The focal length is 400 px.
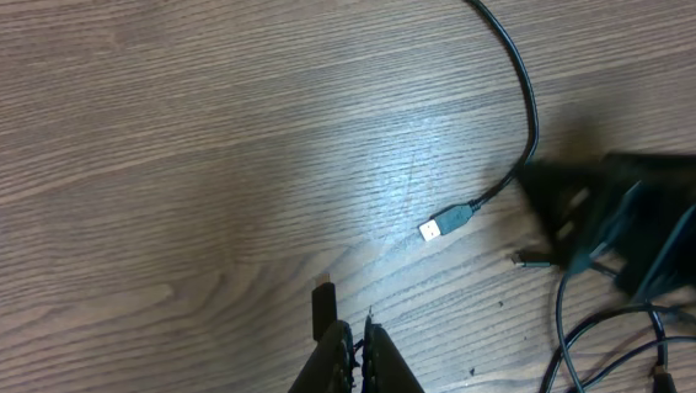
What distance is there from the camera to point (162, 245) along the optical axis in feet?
0.96

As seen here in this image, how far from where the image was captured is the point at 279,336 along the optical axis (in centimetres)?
29.6

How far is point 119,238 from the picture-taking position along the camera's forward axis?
0.29 m

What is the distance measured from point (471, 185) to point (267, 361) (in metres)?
0.20

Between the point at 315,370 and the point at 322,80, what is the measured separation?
0.26 m

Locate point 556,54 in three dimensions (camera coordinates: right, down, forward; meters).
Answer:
(0.161, -0.109, 0.302)

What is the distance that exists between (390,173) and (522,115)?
11.1cm

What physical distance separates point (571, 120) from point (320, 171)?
0.20 meters

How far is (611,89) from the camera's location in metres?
0.30

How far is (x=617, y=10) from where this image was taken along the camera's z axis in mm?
303

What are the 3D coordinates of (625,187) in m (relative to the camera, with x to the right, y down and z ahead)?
(0.139, -0.004, 0.194)

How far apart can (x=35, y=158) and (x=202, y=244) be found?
132 mm

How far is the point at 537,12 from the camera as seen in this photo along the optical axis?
30.1cm

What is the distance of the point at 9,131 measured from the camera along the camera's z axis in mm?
290

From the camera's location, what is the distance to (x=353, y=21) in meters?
0.30

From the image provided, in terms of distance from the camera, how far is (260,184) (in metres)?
0.29

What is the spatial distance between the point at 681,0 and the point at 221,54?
36.0cm

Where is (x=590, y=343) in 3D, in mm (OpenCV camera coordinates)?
(191, 115, 304)
